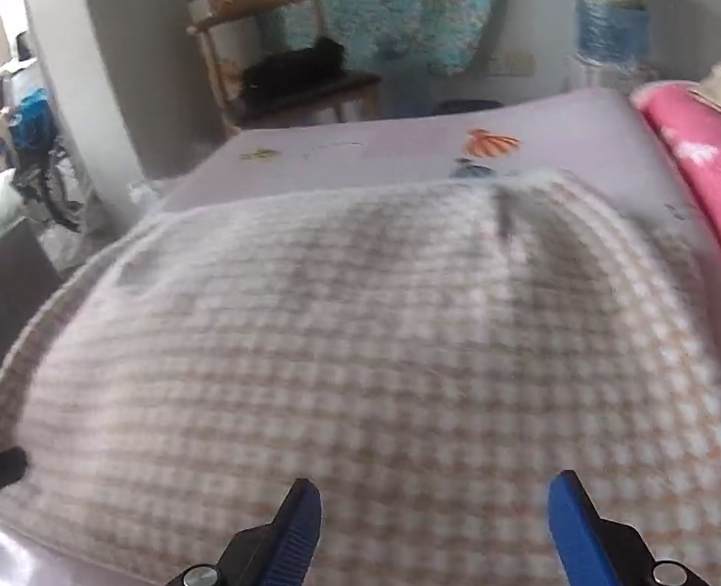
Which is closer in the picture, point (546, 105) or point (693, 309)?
point (693, 309)

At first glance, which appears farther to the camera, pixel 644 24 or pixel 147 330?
pixel 644 24

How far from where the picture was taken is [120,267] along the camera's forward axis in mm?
314

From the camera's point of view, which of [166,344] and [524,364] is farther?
[166,344]

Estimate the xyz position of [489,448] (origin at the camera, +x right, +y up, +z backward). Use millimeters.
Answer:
(48, -58, -165)

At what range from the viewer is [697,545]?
11.2 centimetres

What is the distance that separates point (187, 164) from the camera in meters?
1.649

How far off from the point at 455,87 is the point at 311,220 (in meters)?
1.581

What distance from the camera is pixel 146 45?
1.396m

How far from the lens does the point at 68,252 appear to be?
1.673 metres

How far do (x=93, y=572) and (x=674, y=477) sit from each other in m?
0.286

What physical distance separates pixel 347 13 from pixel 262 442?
1761mm

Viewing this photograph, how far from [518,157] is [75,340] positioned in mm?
420

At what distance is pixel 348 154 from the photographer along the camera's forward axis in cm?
53.8

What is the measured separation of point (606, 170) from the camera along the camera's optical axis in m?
0.360

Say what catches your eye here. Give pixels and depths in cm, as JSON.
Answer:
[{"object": "fuzzy tan-and-white houndstooth garment", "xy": [406, 362], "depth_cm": 19.1}]

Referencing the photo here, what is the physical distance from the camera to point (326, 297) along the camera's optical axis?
9.08 inches

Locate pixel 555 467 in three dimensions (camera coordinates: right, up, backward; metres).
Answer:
(0.072, -0.064, -0.154)
